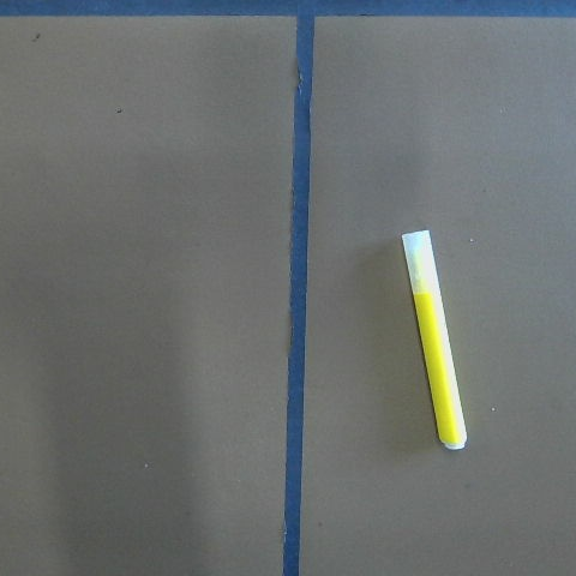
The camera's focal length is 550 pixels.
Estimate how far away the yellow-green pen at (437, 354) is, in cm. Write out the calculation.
Physical size ≈ 13.3 cm
Edges: (415, 231), (455, 449)
Size in the image = sqrt((455 - 415)^2 + (449 - 231)^2) = 222 px
Depth = focal length * physical size / size in the image = 550 * 13.3 / 222 = 33.0 cm
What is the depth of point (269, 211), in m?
0.334
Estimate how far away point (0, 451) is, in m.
0.353
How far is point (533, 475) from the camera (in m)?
0.342
